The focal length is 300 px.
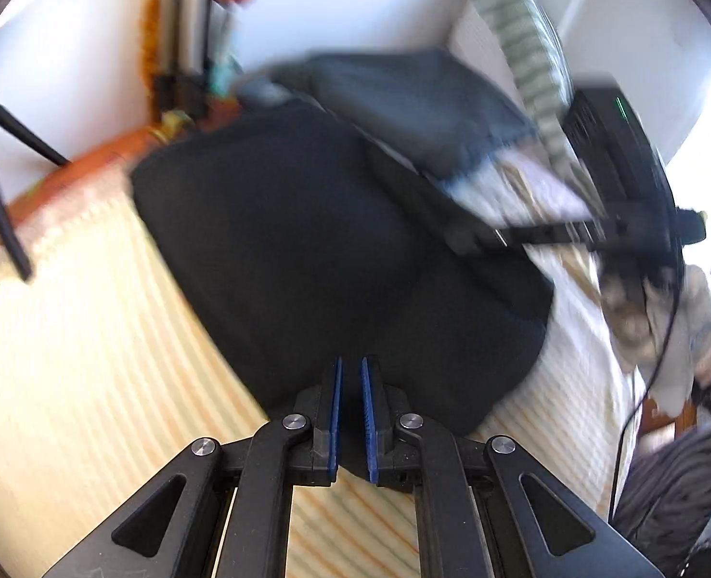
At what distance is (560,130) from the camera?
1.358 feet

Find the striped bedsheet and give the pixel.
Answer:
[93,361]

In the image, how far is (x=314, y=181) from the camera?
0.571 feet

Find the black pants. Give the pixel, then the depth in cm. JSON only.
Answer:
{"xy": [309, 266], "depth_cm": 15.2}

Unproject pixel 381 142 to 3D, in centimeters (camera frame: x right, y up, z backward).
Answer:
(2.1, 11.9, -21.8)

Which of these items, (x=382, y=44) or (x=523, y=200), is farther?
(x=382, y=44)

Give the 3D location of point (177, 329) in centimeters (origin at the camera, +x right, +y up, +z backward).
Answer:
(-9.7, -2.2, -14.0)

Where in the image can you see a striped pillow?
[525,48]

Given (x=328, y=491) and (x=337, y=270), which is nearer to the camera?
(x=328, y=491)

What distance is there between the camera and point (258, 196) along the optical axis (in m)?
0.16

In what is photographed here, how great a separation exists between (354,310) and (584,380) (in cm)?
20.8

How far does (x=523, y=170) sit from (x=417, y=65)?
0.748 feet

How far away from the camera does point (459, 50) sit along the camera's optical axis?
427mm

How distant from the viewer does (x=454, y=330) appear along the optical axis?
0.514ft

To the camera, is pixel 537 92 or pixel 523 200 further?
pixel 537 92

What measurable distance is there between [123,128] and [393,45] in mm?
480

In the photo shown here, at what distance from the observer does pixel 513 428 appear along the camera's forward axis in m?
0.15

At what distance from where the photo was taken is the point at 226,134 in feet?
0.54

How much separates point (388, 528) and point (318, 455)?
92 mm

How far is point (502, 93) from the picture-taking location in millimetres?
278
